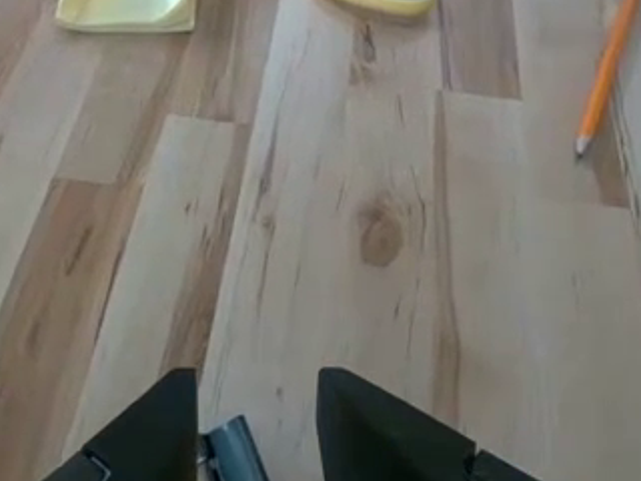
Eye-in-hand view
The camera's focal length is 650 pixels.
1. For this image, determine the depth of the table at (407, 223).
Roughly 31.0 cm from the viewpoint.
2. Compute the norm of the vector from the point at (635, 233) to the table at (407, 223).
Approximately 10.4 cm.
3. What is the range offset of the point at (289, 271) behind the point at (137, 407)?
The gap is 20.4 cm.
4. Which is nearer to us in this shot, the small dark clip at (239, 471) or the point at (111, 81)?
The small dark clip at (239, 471), by the look of it.
5. How far do you reckon the small dark clip at (239, 471) is from the point at (363, 135)?
18.3 cm or so.
6. What's the 3D distance the point at (289, 271) to the point at (495, 19)?
Just about 21.7 cm.
